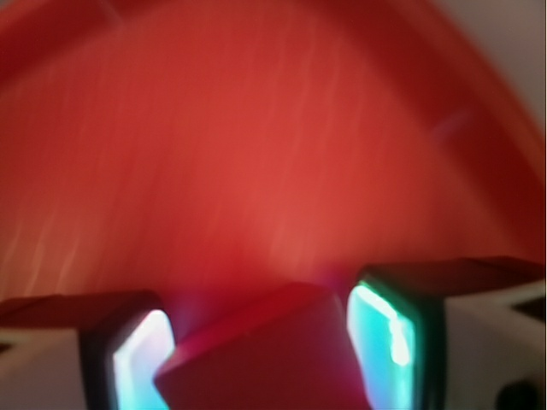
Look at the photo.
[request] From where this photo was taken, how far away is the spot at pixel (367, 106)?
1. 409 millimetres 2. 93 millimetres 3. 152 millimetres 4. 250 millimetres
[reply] 2
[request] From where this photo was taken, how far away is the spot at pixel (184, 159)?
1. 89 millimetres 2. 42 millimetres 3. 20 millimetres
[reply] 1
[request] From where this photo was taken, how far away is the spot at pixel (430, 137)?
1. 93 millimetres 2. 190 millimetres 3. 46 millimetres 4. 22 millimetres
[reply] 1
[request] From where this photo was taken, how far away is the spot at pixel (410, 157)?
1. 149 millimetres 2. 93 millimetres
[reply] 2
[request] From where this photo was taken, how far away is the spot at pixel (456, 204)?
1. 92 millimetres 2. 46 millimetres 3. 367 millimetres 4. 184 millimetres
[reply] 1
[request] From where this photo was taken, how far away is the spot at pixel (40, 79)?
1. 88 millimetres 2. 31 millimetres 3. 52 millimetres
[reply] 1
